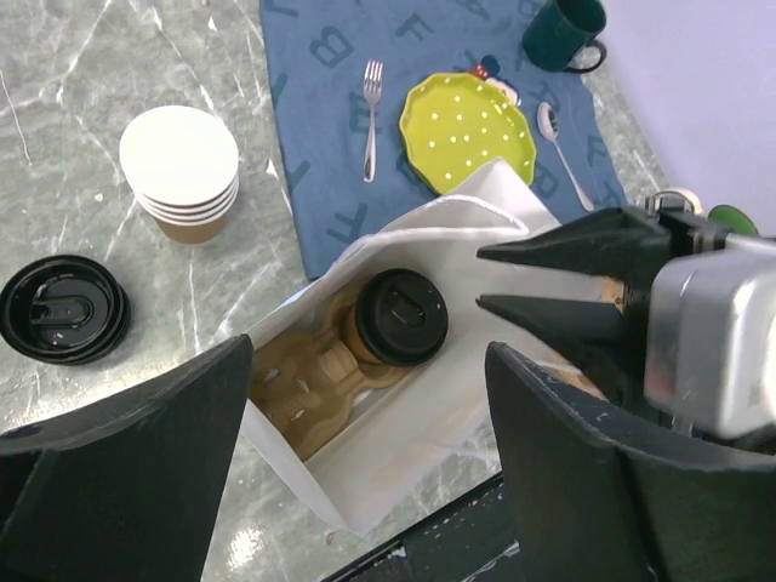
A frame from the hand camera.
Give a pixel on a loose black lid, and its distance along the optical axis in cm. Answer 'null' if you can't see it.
<61, 308>, 40 cm

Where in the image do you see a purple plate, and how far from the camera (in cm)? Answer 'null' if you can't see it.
null

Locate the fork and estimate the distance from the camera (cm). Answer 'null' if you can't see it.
<371, 117>, 59 cm

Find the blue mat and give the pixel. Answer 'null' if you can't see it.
<327, 146>

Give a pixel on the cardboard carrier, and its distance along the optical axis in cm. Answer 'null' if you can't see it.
<296, 376>, 47 cm

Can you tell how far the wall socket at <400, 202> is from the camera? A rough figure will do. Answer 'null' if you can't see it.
null

